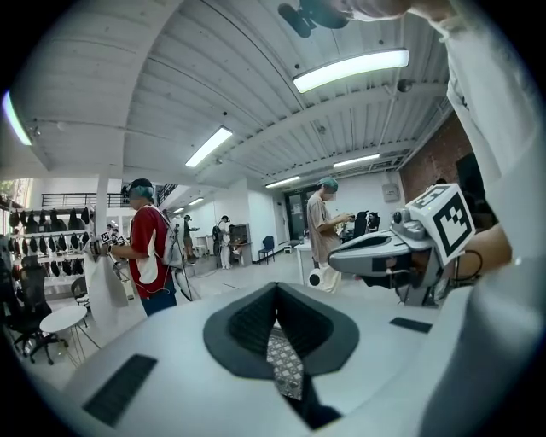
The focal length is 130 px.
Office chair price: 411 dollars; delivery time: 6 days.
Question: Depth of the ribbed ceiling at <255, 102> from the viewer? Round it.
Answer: 143 centimetres

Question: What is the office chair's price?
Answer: The office chair's price is 411 dollars.

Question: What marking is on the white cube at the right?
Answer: It has a black and white square marker pattern.

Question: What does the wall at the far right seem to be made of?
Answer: Reddish-brown brick

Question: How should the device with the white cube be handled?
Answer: Hold it steady, keeping the marker uncovered

